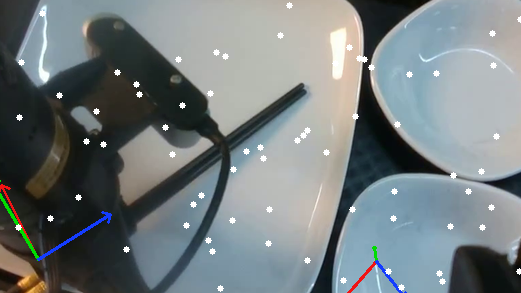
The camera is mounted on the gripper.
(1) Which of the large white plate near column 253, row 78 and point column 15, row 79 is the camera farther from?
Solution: large white plate near column 253, row 78
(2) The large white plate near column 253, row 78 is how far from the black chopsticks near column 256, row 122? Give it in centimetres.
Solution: 3.4
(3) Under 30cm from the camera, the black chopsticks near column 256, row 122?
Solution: no
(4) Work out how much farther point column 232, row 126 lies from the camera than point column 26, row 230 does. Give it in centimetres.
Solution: 13.8
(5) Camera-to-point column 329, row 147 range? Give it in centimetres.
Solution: 41.4
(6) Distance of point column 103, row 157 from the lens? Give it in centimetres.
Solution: 30.7
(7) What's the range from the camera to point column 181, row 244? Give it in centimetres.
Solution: 40.3
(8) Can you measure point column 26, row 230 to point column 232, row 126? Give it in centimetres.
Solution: 17.2
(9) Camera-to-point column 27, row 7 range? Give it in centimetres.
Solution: 45.4
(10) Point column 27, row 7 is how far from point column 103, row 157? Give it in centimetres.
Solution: 20.4
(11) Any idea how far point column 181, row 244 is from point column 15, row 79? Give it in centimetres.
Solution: 18.7
